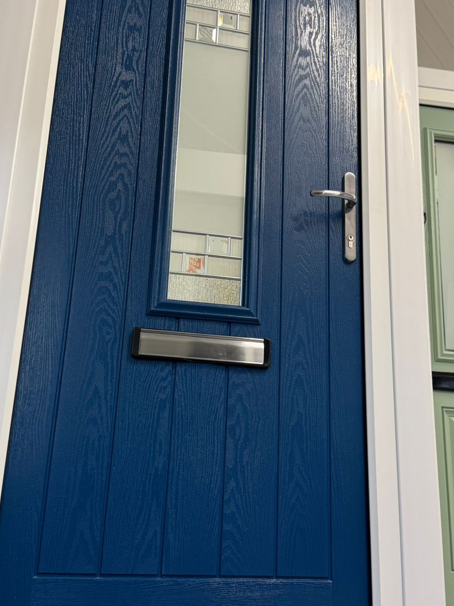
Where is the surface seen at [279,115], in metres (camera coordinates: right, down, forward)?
(0.14, -0.50, 1.98)

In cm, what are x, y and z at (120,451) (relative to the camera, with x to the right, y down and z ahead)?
(-24, 33, 169)

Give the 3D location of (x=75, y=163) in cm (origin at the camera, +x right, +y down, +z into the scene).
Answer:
(-37, -34, 183)

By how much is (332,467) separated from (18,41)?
1.28 m

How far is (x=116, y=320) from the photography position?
5.76 feet

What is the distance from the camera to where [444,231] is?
9.99ft

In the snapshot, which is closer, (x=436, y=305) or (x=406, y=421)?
(x=406, y=421)

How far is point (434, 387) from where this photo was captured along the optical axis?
9.29 feet

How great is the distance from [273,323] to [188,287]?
23cm

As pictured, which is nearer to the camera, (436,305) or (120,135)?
(120,135)

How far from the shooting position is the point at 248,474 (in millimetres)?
1728

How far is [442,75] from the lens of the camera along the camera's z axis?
10.3 feet

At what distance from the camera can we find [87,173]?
6.01 ft

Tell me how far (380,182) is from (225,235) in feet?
1.42

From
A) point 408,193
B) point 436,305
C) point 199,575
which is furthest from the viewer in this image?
point 436,305

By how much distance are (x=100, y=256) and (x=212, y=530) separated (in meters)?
0.68

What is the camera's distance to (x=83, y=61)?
190 centimetres

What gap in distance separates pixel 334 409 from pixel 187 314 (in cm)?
42

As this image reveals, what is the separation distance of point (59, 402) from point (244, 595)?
1.93 feet

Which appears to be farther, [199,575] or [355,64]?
[355,64]

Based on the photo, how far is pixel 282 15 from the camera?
6.72ft

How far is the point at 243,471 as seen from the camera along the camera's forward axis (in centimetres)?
173

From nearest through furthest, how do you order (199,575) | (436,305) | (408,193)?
(199,575), (408,193), (436,305)
